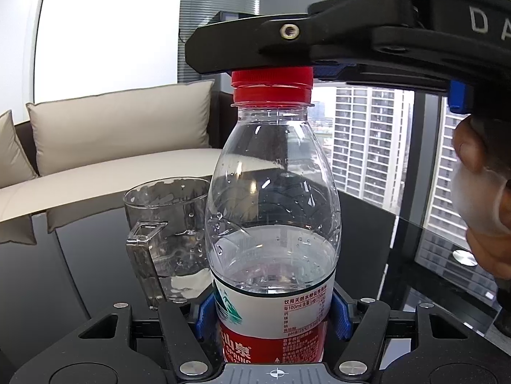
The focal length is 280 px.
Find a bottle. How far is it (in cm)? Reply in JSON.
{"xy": [272, 215], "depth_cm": 9.8}
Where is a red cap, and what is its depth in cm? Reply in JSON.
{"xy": [276, 86], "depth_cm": 9.1}
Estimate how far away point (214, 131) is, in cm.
157.7
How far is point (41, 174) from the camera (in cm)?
105.2
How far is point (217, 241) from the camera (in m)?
0.11
